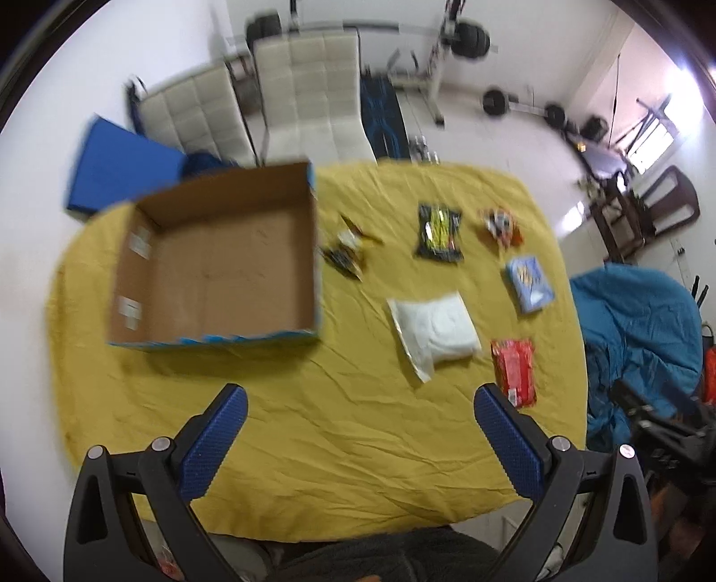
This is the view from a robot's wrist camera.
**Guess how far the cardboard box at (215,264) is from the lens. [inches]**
Approx. 16.8 inches

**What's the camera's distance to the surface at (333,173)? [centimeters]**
Approx. 48.3 centimeters

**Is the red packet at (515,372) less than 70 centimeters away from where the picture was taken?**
Yes

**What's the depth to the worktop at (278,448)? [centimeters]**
Approx. 35.8 centimeters

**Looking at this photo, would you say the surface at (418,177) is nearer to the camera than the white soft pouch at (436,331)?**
No

